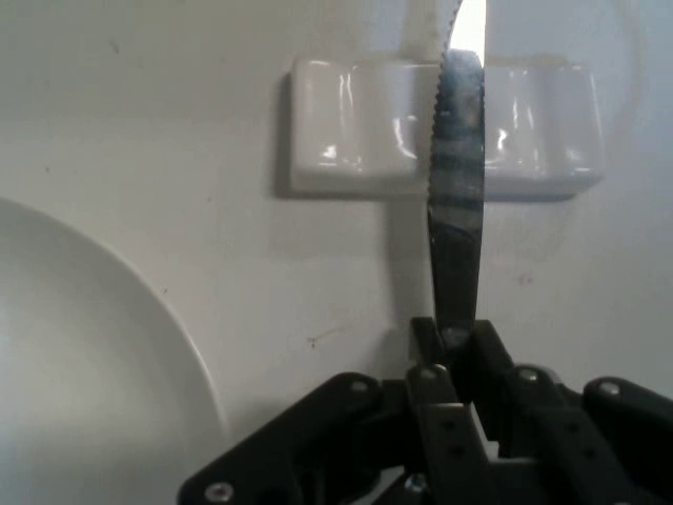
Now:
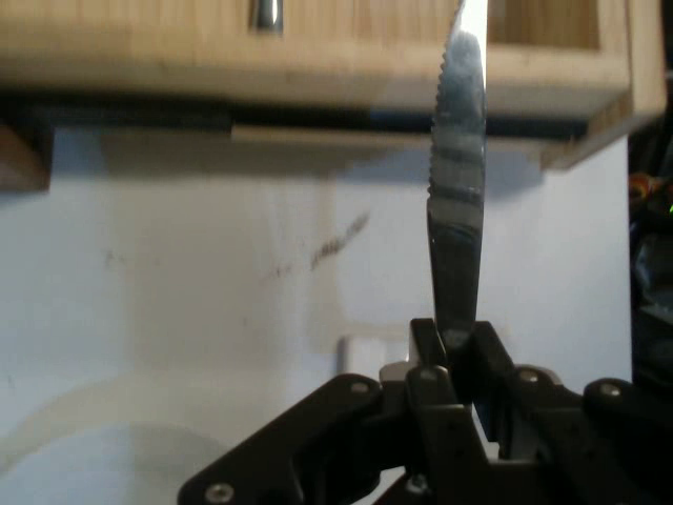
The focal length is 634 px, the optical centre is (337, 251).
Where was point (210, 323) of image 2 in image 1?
[57, 57]
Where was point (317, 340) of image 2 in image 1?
[244, 85]
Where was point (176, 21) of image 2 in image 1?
out of view
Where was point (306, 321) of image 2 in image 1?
[225, 54]
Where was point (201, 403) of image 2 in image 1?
[45, 187]
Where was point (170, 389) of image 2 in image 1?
out of view
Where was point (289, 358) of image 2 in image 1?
[198, 113]
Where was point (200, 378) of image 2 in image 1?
[42, 146]
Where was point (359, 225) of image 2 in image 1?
out of view
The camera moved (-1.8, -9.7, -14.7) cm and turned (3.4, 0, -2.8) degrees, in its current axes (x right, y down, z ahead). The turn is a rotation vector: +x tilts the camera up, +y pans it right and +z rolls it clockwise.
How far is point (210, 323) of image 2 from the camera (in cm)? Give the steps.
Same point in image 1: (57, 57)
Lens distortion: small
Corrected for the turn = (57, 57) rotated by (-3.4, 0, 2.8) degrees = (70, 84)
Disparity in y = 84 - 323 = -239 px
Pixels from centre = 84 - 251 = -167 px
Depth = (focal length * move down - pixels from centre * move ahead) / disparity = (634 * (-9.7) - (-167) * (-14.7)) / (-239) = (-6149.8 - 2454.9) / (-239) = -8604.7 / (-239) = 36.0 cm
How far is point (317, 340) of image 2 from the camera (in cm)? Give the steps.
Same point in image 1: (244, 85)
Lens distortion: small
Corrected for the turn = (244, 85) rotated by (-3.4, 0, 2.8) degrees = (252, 120)
Disparity in y = 120 - 340 = -220 px
Pixels from centre = 120 - 251 = -131 px
Depth = (focal length * move down - pixels from centre * move ahead) / disparity = (634 * (-9.7) - (-131) * (-14.7)) / (-220) = (-6149.8 - 1925.7) / (-220) = -8075.5 / (-220) = 36.7 cm
